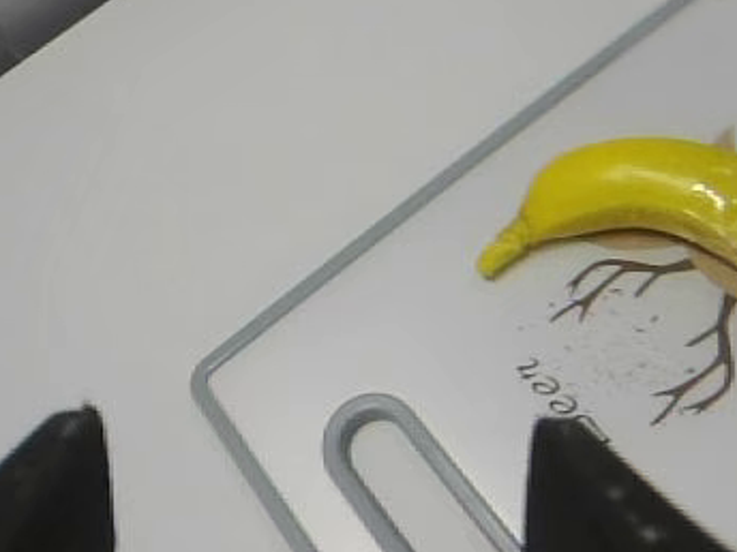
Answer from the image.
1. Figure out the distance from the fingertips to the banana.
0.304 metres
